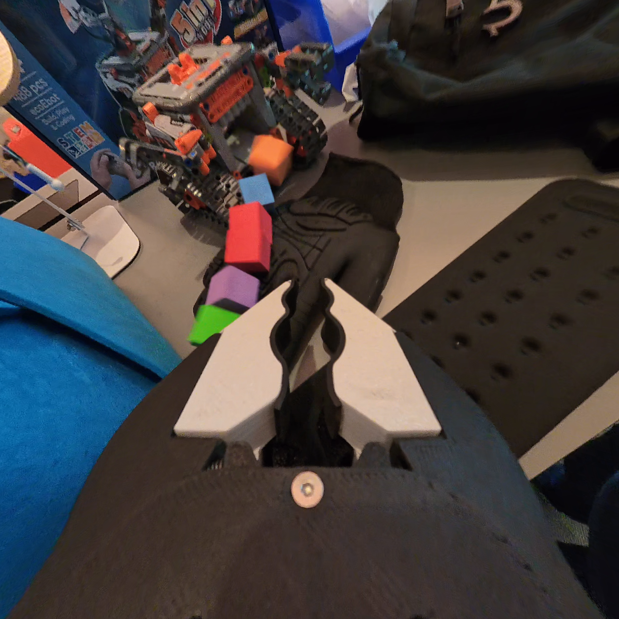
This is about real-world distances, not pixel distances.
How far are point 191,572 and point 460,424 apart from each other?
62 millimetres

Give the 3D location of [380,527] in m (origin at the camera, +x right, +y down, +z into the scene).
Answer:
(0.012, 0.037, 0.044)

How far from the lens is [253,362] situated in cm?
8.2

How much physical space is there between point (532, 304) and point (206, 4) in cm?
43.8

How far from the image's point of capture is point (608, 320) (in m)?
0.132

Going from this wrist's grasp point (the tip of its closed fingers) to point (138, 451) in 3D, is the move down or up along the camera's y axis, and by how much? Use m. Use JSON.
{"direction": "down", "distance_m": 0.048}

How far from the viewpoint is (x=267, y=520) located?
0.045m

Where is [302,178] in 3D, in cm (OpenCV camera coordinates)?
(-0.8, -15.1, 29.8)

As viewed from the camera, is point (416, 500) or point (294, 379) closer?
point (416, 500)

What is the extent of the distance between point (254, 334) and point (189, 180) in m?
0.180

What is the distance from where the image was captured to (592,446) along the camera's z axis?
1.333ft

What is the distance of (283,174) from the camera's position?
0.940ft

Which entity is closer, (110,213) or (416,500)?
(416,500)

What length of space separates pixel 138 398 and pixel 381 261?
6.69 inches

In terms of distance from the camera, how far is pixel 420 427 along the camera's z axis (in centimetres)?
6.4

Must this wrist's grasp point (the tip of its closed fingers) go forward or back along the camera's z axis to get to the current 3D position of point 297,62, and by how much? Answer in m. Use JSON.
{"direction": "forward", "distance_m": 0.050}

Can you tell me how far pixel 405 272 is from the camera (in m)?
0.206

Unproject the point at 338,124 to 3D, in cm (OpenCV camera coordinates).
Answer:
(3.6, -23.2, 32.5)

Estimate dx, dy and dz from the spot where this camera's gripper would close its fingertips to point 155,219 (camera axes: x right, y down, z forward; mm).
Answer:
(-208, -106, 200)

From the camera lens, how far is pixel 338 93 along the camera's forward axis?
35.6 cm

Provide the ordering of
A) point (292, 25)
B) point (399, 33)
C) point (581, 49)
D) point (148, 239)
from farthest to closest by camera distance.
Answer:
point (292, 25) > point (148, 239) > point (399, 33) > point (581, 49)

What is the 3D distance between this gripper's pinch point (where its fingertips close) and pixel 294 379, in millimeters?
80

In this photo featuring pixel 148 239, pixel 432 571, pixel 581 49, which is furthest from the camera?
pixel 148 239

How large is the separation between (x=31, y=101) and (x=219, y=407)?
17.74 inches

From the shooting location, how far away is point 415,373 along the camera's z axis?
0.079 metres

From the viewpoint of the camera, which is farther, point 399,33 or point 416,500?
point 399,33

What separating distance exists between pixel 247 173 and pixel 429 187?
7.00 inches
